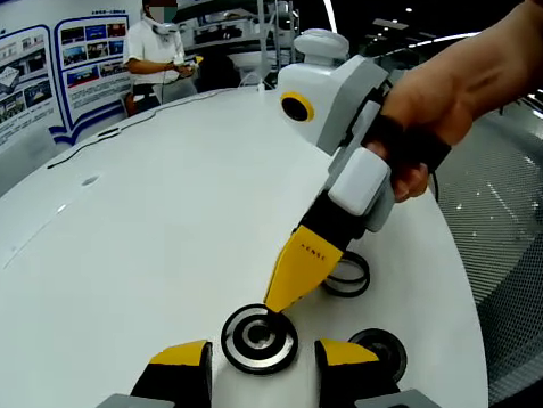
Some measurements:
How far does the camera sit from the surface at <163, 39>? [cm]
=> 128.1 centimetres
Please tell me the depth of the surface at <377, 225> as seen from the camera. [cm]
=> 13.1 centimetres
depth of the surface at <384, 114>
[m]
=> 0.131 metres
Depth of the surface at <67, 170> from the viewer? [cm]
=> 48.7 centimetres
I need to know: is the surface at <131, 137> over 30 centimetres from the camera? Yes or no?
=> yes
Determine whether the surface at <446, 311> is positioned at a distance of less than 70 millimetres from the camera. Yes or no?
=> no
